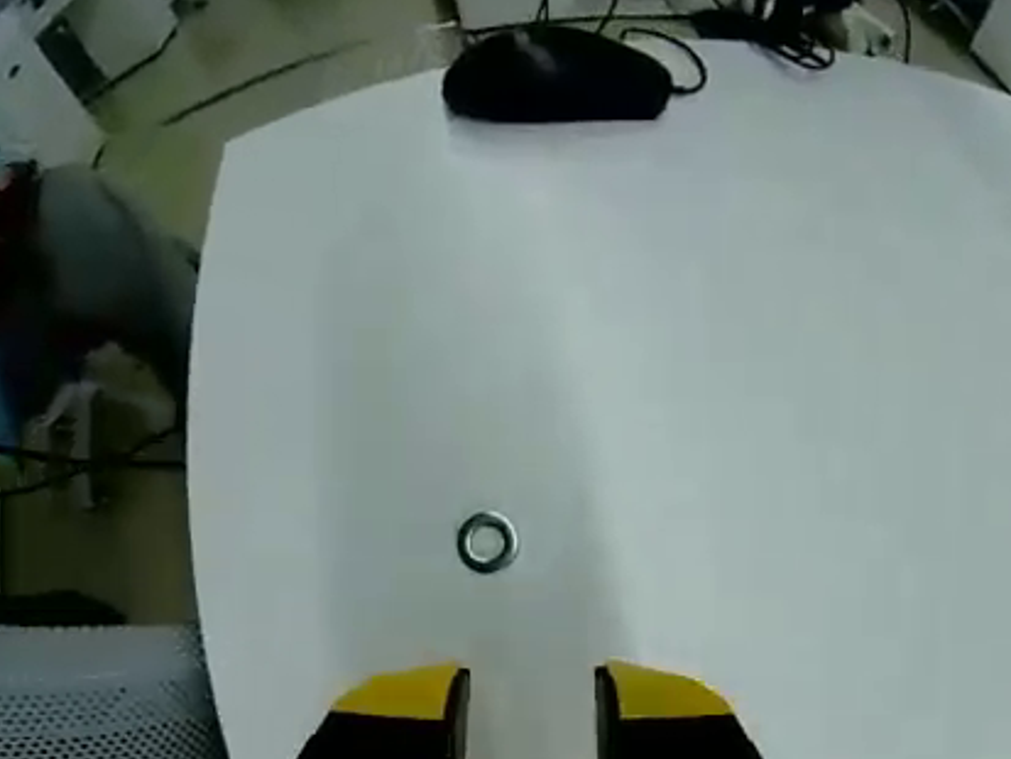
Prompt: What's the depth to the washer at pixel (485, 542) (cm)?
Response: 16.6 cm

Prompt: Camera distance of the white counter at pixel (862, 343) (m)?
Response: 0.174 m

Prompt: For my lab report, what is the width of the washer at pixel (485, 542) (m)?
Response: 0.020 m

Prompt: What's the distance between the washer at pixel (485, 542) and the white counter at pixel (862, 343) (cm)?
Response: 17.0 cm

